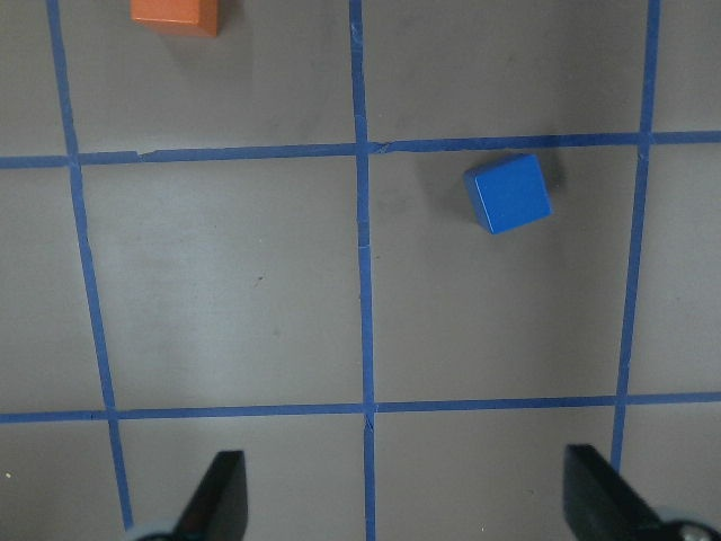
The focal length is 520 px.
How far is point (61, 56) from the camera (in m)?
0.426
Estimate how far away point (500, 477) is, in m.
0.515
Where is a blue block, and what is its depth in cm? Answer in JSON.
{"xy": [507, 188], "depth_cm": 39.8}
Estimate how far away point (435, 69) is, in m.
0.428
